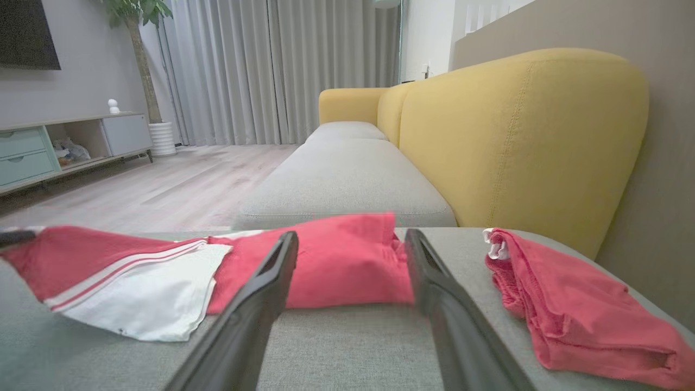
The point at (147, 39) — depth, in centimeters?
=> 300.1 cm
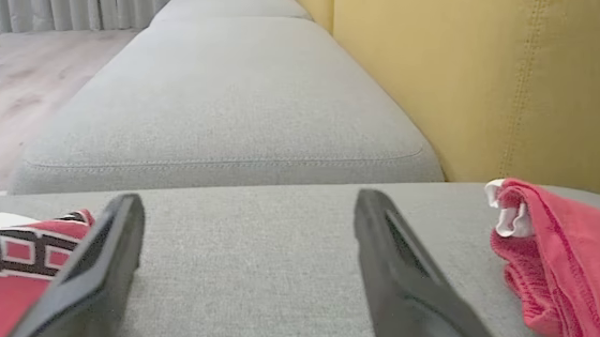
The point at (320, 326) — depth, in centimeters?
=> 29.2 cm
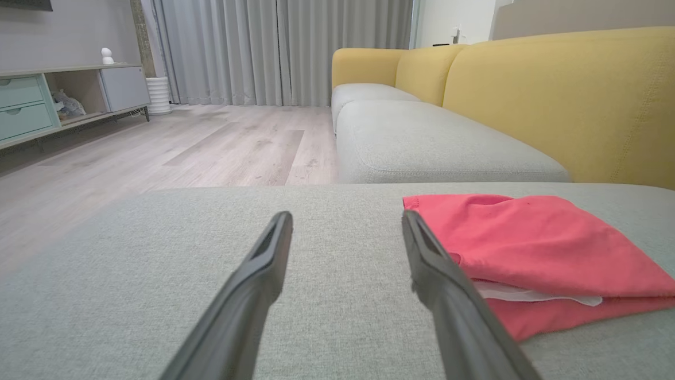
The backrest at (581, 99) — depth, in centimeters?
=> 70.2 cm
